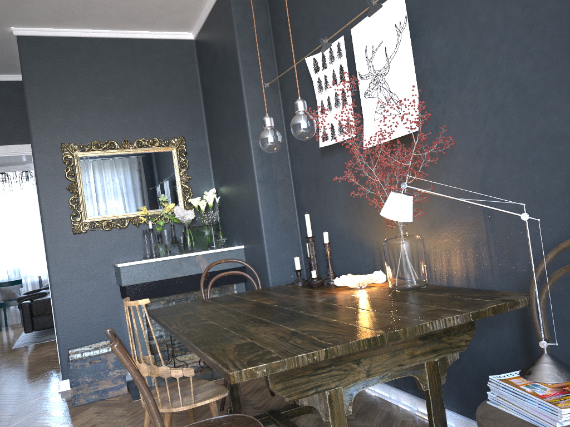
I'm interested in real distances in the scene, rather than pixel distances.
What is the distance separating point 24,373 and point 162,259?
88.2 inches

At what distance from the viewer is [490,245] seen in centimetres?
205

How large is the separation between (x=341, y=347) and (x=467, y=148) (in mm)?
1155

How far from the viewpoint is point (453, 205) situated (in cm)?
221

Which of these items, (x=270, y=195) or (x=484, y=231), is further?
(x=270, y=195)

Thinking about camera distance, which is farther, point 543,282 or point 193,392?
point 193,392

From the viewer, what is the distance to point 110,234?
426 centimetres

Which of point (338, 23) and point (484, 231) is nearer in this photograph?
point (484, 231)

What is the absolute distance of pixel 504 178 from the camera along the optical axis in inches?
76.3

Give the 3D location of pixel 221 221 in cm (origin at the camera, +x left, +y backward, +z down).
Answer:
(59, -458, 0)

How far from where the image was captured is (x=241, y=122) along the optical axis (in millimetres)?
3751

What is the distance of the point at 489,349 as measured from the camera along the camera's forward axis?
213 centimetres

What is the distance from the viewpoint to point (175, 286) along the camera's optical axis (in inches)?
152

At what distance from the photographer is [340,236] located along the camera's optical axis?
10.5ft

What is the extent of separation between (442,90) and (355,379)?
52.4 inches

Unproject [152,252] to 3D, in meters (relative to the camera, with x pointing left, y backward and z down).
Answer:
(1.12, -4.18, 0.27)

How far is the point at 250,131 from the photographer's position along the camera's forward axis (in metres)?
3.65

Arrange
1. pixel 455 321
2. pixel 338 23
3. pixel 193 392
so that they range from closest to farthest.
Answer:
pixel 455 321, pixel 193 392, pixel 338 23

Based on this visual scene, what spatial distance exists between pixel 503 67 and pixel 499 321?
1021 mm

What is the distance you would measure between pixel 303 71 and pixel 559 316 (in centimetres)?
227

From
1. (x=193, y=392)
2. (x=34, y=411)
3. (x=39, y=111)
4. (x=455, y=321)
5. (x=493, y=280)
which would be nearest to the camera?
(x=455, y=321)

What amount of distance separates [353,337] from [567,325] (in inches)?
34.1

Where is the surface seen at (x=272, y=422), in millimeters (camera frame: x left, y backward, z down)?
(69, -2731, 1116)
